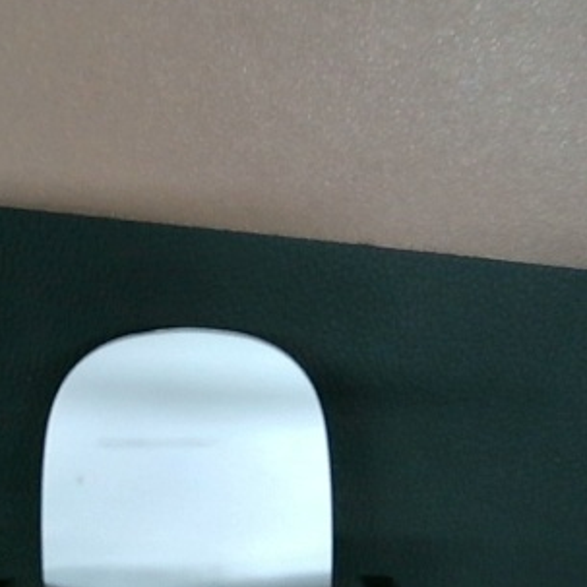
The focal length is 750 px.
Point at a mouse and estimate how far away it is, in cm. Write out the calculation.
Location: (185, 460)
Opposite edges: (41, 553), (332, 553)
Span in pixels = 332 - 41 = 291 px
Physical span ≈ 6.1 cm
Distance = focal length · physical span / span in pixels = 750 · 6.1 / 291 = 15.7 cm
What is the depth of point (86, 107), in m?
0.145
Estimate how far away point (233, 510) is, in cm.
15.5
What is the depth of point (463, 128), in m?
0.148
